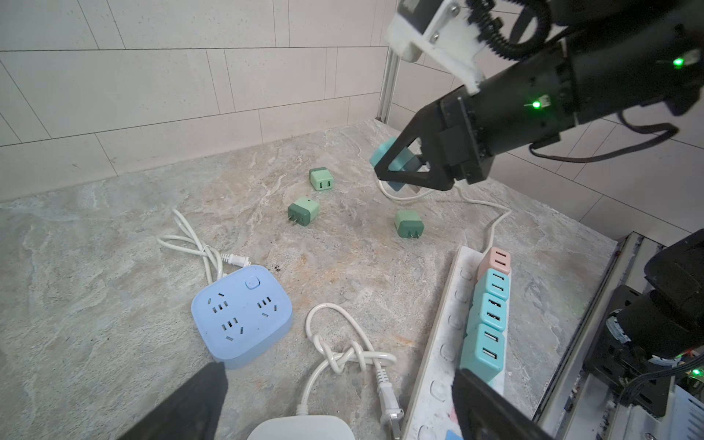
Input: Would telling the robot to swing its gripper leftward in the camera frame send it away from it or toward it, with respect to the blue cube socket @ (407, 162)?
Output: away from it
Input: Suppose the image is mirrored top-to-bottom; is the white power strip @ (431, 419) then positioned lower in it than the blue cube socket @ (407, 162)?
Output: no
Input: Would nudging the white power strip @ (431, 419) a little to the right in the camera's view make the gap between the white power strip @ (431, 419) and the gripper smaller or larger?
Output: larger
